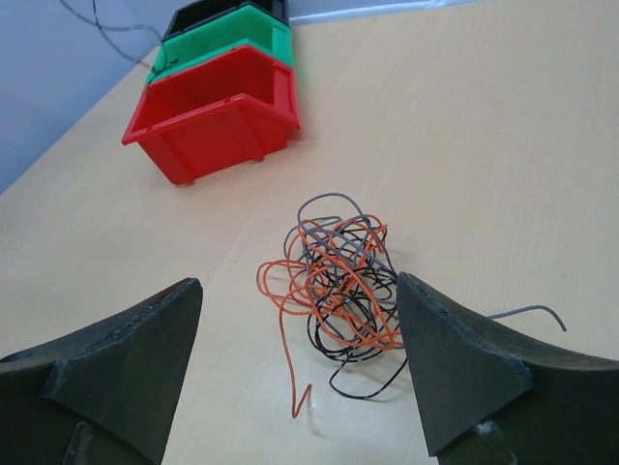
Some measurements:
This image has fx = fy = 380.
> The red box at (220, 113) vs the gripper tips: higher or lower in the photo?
higher
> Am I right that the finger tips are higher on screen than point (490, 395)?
yes
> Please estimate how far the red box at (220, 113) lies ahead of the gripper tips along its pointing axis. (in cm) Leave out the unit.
25.7
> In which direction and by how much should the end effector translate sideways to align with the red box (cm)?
left by 8.5
